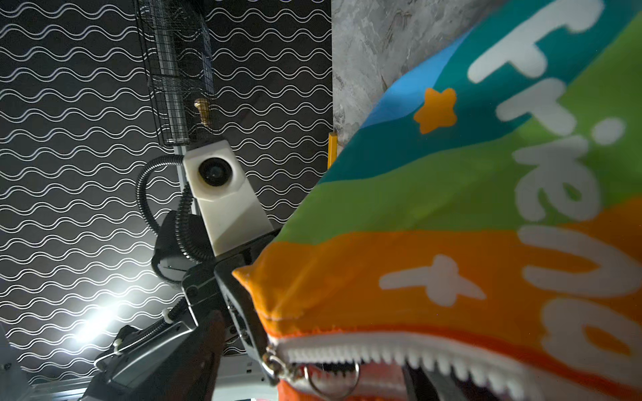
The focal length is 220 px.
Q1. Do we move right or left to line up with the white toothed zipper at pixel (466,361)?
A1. right

